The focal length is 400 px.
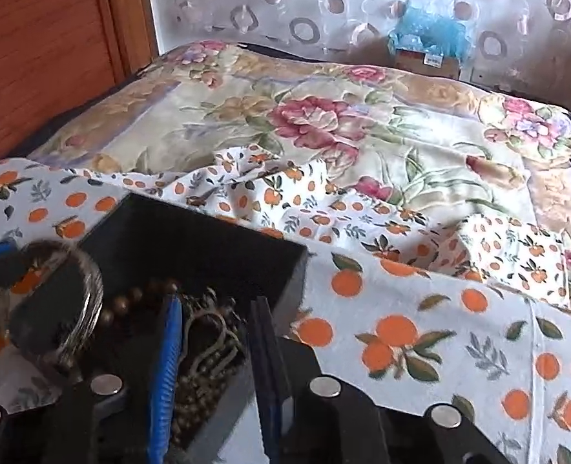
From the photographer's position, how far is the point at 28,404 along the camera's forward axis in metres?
0.194

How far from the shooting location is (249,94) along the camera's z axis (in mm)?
1125

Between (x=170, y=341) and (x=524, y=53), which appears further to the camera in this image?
(x=524, y=53)

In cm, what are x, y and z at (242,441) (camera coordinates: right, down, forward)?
(-1.9, 11.4, 19.4)

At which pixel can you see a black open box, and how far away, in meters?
(218, 242), 0.238 meters

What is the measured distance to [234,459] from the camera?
187mm

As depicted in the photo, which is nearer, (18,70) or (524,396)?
(524,396)

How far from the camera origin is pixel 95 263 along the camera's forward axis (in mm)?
234

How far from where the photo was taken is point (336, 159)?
866 millimetres

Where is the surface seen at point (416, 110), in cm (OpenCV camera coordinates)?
(38.1, -33.1, 104.8)

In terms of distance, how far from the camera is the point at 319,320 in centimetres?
25.2

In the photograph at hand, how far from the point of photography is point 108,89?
1.151 metres

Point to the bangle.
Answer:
(82, 293)

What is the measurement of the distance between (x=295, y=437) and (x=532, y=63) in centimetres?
202.1

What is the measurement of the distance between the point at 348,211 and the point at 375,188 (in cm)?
10.6

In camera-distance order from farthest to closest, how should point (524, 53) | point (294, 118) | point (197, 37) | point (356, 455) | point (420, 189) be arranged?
point (197, 37) > point (524, 53) > point (294, 118) > point (420, 189) > point (356, 455)

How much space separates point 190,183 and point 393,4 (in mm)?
1515

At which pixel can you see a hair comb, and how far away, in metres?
(211, 338), 0.231 metres

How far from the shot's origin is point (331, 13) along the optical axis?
1728 millimetres

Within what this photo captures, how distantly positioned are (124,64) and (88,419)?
1.397 metres
